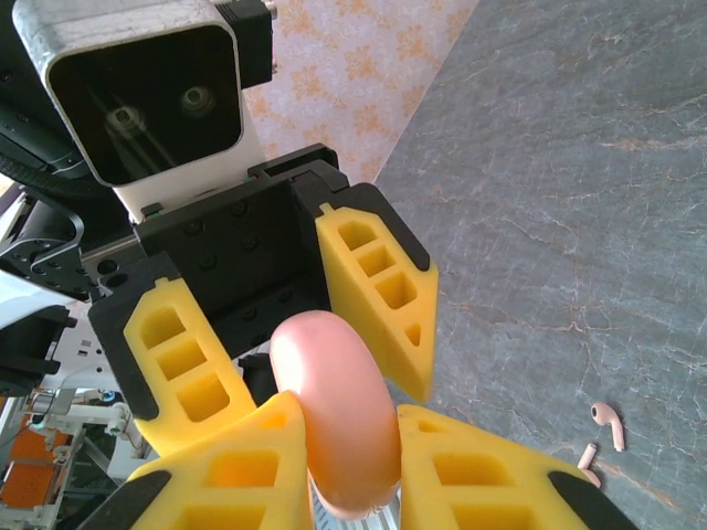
Between pixel <626, 326> and pixel <673, 438>, what's closest to the camera?
Pixel <673, 438>.

Can you tell if pixel <380, 451> is closer to the camera than pixel <576, 229>?
Yes.

How far off is pixel <277, 137> from whoever took this picture? (Unit: mm)
727mm.

pixel <547, 352> or pixel <143, 171> nearer to camera
Pixel <143, 171>.

How far is pixel <673, 438> to pixel <143, 171>? (Unit: mm)
333mm.

Between pixel <576, 229> and pixel <626, 326>, what's the distance? (Unit: mm)
99mm.

